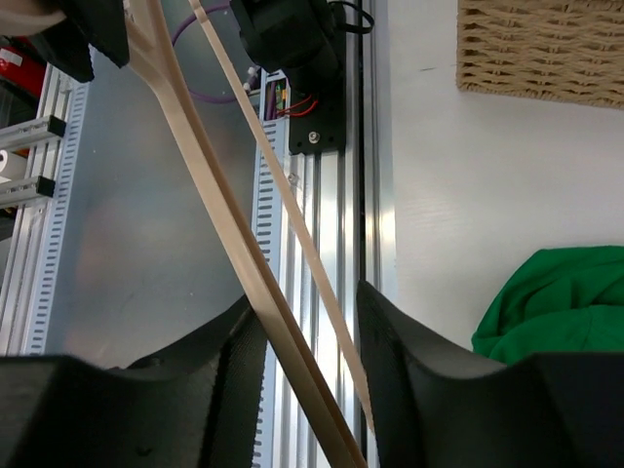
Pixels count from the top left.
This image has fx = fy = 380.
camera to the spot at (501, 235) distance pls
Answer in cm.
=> 36.4
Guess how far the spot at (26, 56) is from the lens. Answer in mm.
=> 1737
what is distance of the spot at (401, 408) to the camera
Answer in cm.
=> 6.8
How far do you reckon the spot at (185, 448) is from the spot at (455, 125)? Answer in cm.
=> 41.2
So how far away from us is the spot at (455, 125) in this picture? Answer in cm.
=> 40.3
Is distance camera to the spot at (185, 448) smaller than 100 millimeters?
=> yes
